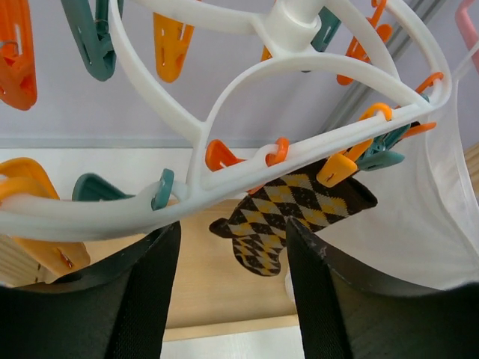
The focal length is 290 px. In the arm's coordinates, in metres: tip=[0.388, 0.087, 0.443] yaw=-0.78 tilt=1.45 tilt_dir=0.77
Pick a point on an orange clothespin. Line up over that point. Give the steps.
Orange clothespin: at (17, 61)
Spot straight below the gripper: (232, 221)
Offset right in the image ≈ -0.107 m
Offset up in the image ≈ 0.054 m
Image right, in the arm's axes = (cos(yaw), sin(yaw)) = (cos(-0.78), sin(-0.78)) = (0.711, -0.703)
Image up, in the arm's axes = (-sin(yaw), cos(yaw)) = (0.703, 0.711)
Move = offset right × image right + offset up × image up = -0.107 × (0.711, -0.703) + 0.054 × (0.703, 0.711) = (-0.038, 0.114) m
New position = tip + move = (0.388, 0.087) + (-0.038, 0.114) = (0.350, 0.201) m
Distance to move = √((-0.038)² + 0.114²) = 0.120 m
Already lined up (within 0.02 m)? 0.120 ≥ 0.02, so no
